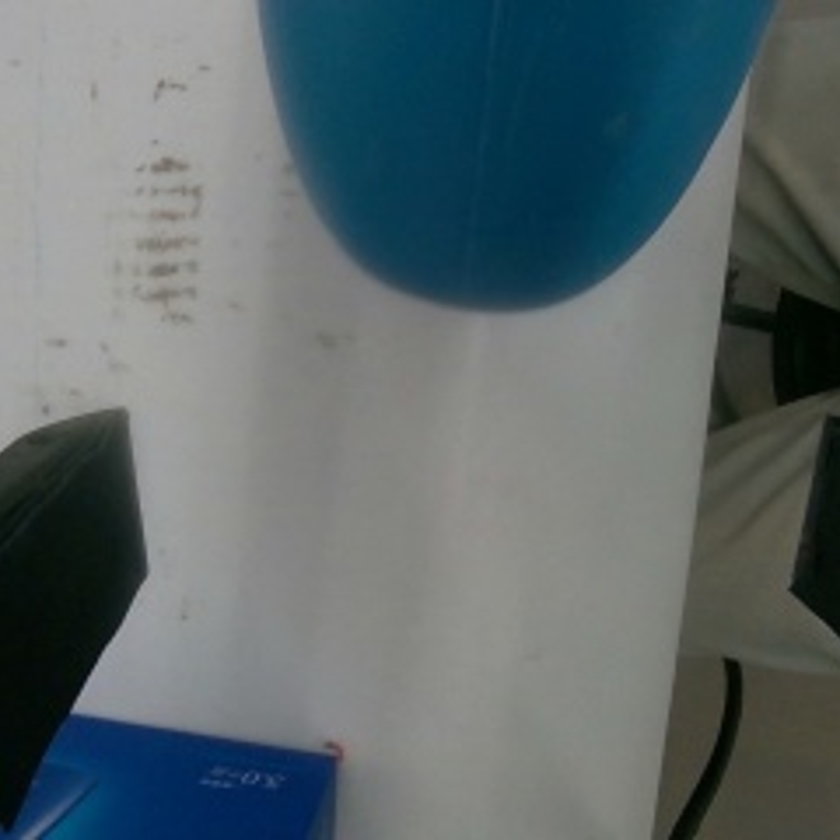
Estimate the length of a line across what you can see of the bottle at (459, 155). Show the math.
Real size ~ 4.3 cm
Endpoints: (295, 155), (705, 155)
Size in the image = 705 - 295 = 410 px
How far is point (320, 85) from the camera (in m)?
0.07
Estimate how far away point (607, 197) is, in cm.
7.6
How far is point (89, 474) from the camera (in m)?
0.09
